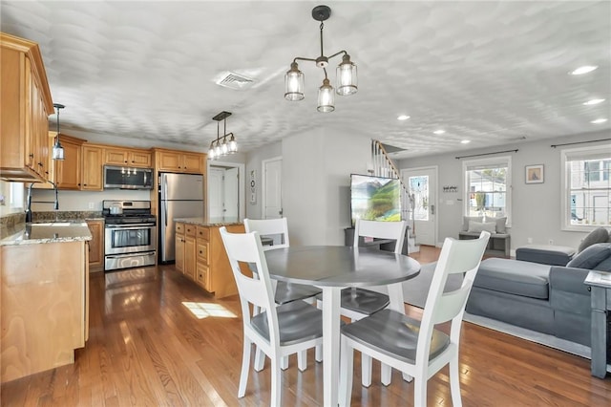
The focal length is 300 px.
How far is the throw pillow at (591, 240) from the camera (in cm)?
321.0
